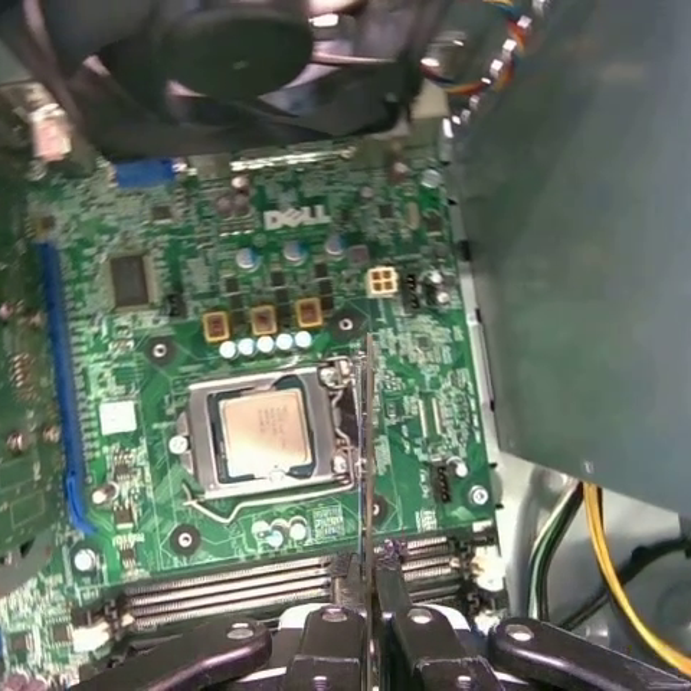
[request] What is the position of the processor socket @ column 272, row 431 expressed in the camera frame? Axes: x right, y down, z forward. Answer in inches.
[reply] (-0.9, 1.2, 8.8)
[request] Hey, could you tell me where the fan sits relative to the gripper camera? Give me x, y, z in inches, with the axes defined as x right, y down, z forward.
[reply] (-1.8, -2.9, 5.9)
